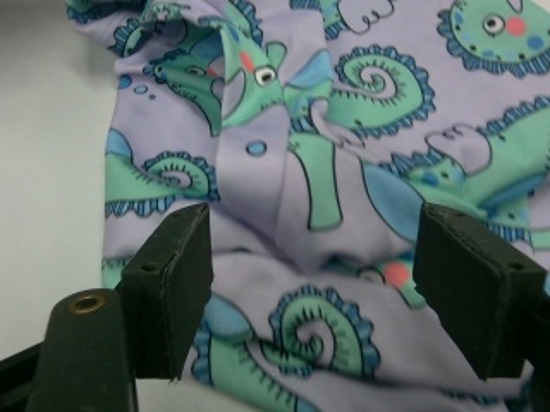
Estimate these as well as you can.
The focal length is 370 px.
farther of the surface at (212, 181) and the surface at (360, 224): The surface at (212, 181).
real distance the surface at (497, 127) to the surface at (212, 181): 0.115 m.
distance camera to the surface at (275, 175): 0.114 m.
farther target (the surface at (497, 127), the surface at (394, 179)): The surface at (497, 127).
the surface at (100, 224) z-depth: 0.143 m.
